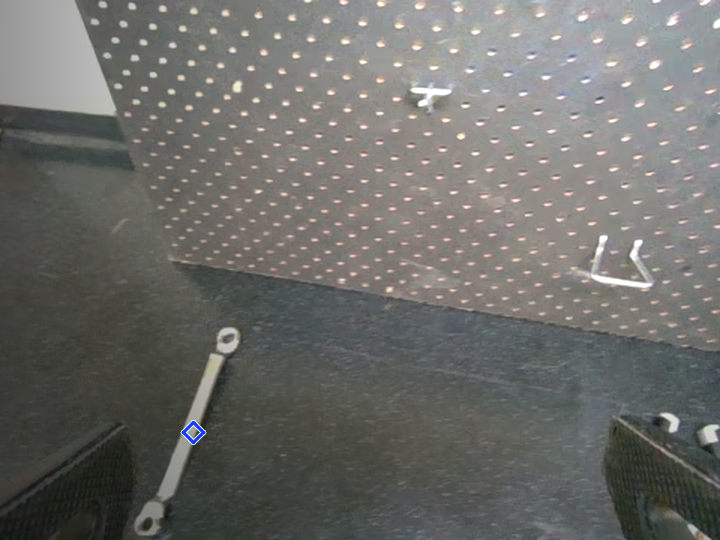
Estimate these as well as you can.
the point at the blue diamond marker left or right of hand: left
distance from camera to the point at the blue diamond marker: 44.2 centimeters
